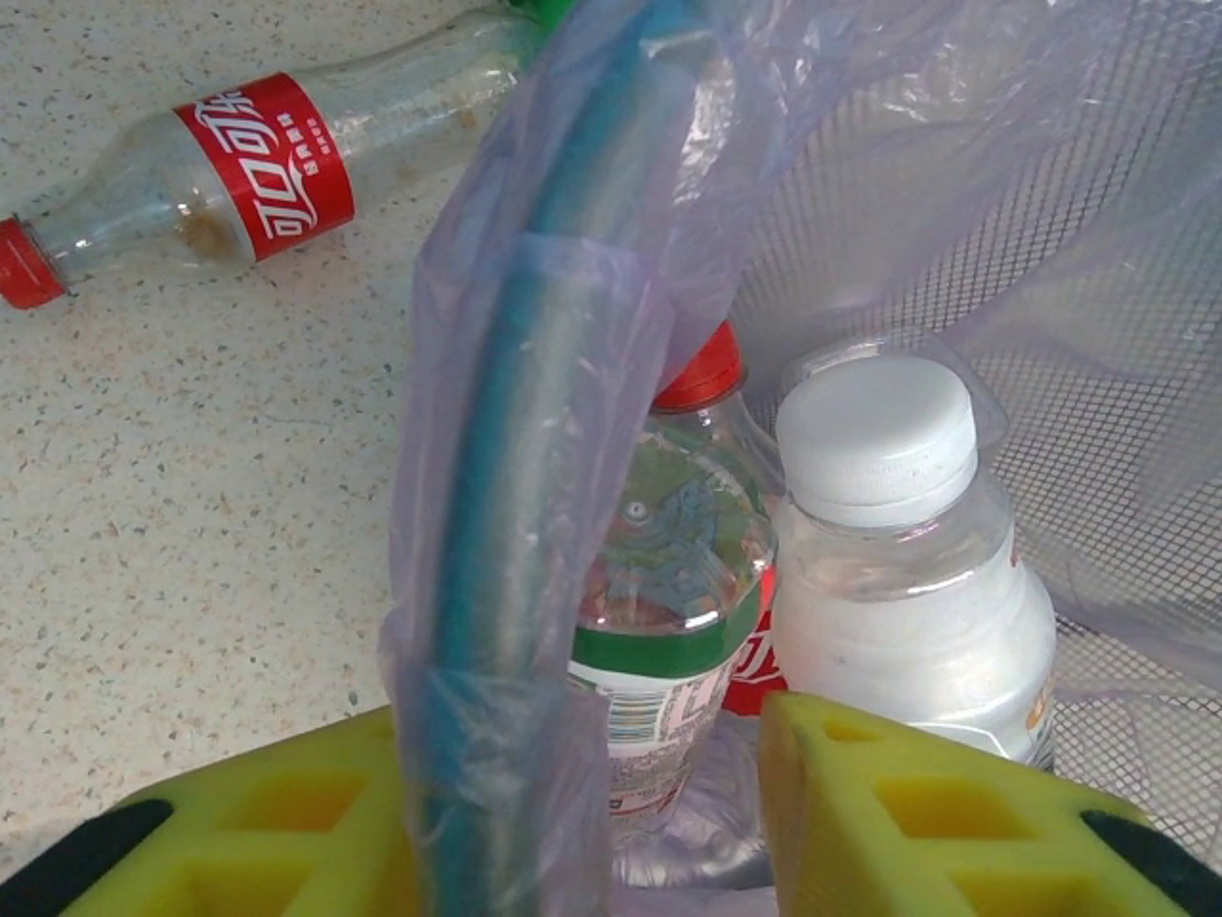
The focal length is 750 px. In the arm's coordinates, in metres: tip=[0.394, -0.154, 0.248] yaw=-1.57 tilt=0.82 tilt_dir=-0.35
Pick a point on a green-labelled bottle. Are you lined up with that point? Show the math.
Green-labelled bottle: at (659, 633)
Going straight down, the gripper lands at: (426, 689)
Error right in the image ≈ 0.025 m
Error up in the image ≈ 0.015 m
Image right, in the arm's axes = (cos(yaw), sin(yaw)) = (cos(-1.57), sin(-1.57)) = (0.001, -1.000)
Image up, in the arm's axes = (-sin(yaw), cos(yaw)) = (1.000, 0.001)
Move = error right × image right + error up × image up = 0.025 × (0.001, -1.000) + 0.015 × (1.000, 0.001) = (0.015, -0.025) m
New position = tip + move = (0.394, -0.154) + (0.015, -0.025) = (0.409, -0.179) m
Distance to move = √(0.015² + (-0.025)²) = 0.029 m
Lined up (within 0.02 m)? 0.029 ≥ 0.02, so no
